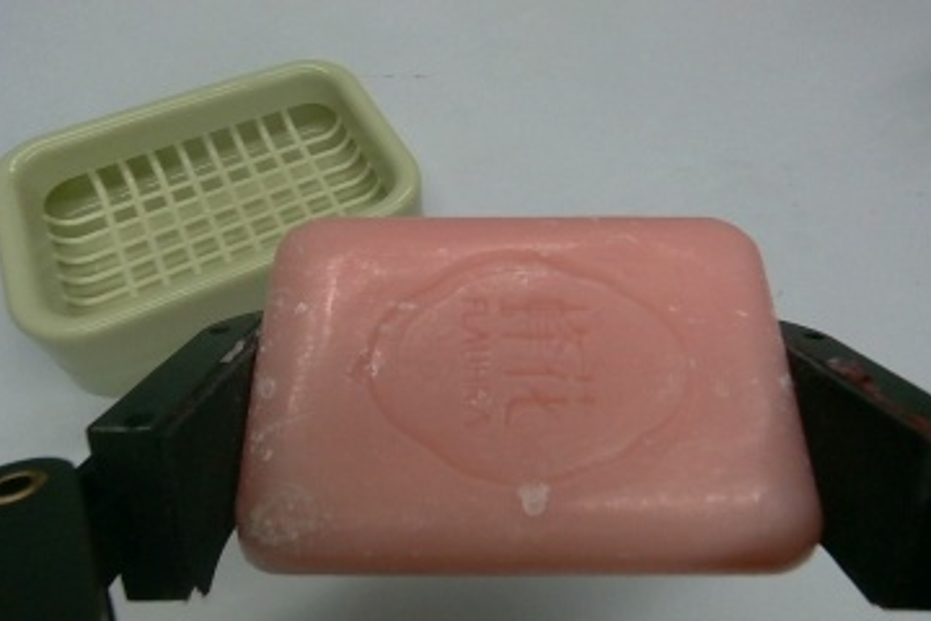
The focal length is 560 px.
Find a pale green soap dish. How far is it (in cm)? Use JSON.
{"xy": [146, 200], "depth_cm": 18.9}
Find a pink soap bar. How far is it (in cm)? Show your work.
Pixel: (523, 412)
Edges: (253, 397), (791, 393)
Apparent span = sqrt((791 - 253)**2 + (397 - 393)**2) = 538 px
Real span ~ 7.2 cm
Distance = focal length * real span / apparent span = 560 * 7.2 / 538 = 7.5 cm
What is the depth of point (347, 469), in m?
0.069
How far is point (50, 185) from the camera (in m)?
0.181
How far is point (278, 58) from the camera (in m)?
0.255
